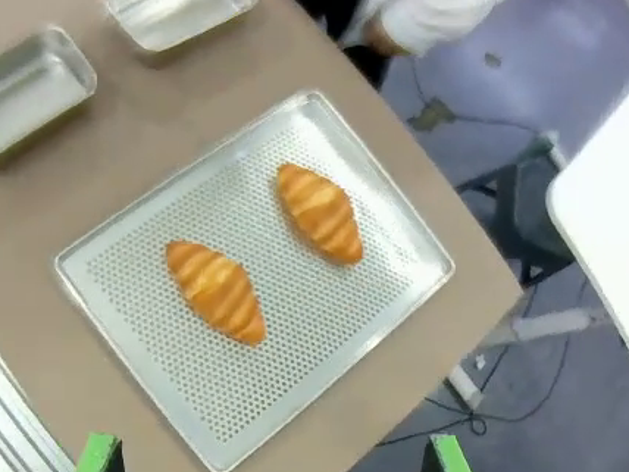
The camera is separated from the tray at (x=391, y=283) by 67.0 cm.
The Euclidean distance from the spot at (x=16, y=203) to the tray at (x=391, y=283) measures 46.9 cm.
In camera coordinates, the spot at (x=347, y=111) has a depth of 72.1 cm.
